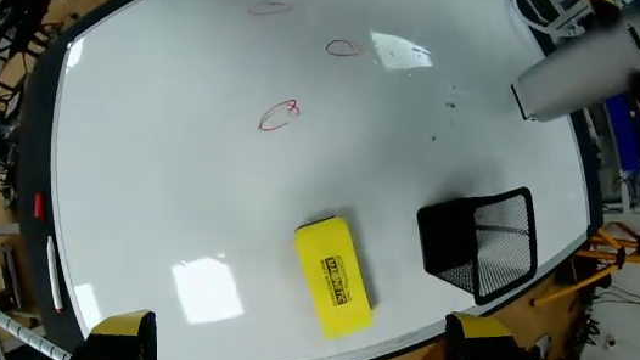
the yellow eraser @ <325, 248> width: 5 centimeters
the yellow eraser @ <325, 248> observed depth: 22 centimeters
